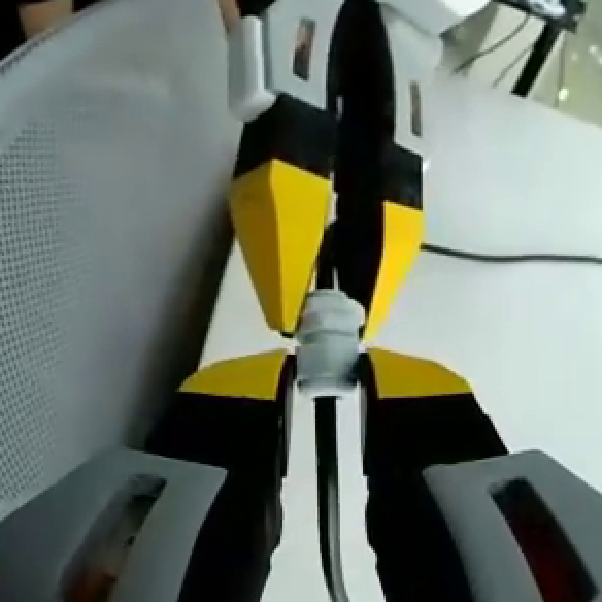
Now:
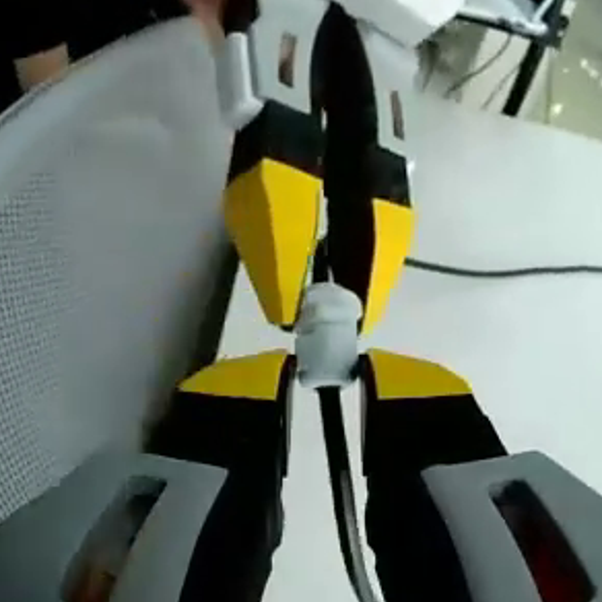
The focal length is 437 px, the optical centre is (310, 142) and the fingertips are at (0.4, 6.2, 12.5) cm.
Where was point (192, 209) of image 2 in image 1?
[193, 177]
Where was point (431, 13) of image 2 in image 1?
[460, 4]
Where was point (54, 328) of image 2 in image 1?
[43, 298]
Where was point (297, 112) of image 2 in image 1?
[311, 107]
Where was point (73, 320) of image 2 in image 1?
[64, 290]
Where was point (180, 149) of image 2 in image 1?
[183, 113]
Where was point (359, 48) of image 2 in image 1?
[382, 36]
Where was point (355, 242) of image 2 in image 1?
[362, 238]
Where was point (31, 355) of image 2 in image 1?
[19, 327]
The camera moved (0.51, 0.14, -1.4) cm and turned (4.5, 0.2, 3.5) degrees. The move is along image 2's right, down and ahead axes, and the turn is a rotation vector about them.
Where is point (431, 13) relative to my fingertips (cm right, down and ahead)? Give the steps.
Same point in image 1: (460, 4)
Lens distortion: too large to triangulate
Depth ≈ 16.2 cm
Right of the camera ≈ 4.8 cm
Down from the camera ≈ -5.1 cm
Offset = (right, down, depth) − fingertips = (4.8, -5.1, 16.2) − (0.4, 6.2, 12.5) = (4.4, -11.3, 3.7) cm
If I closed now, would that point be between the fingertips? no
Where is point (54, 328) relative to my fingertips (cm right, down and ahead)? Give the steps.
Same point in image 1: (43, 298)
Lens distortion: too large to triangulate
Depth ≈ 19.8 cm
Right of the camera ≈ -14.3 cm
Down from the camera ≈ 10.4 cm
Offset = (right, down, depth) − fingertips = (-14.3, 10.4, 19.8) − (0.4, 6.2, 12.5) = (-14.7, 4.2, 7.3) cm
If I closed now, would that point be between the fingertips? no
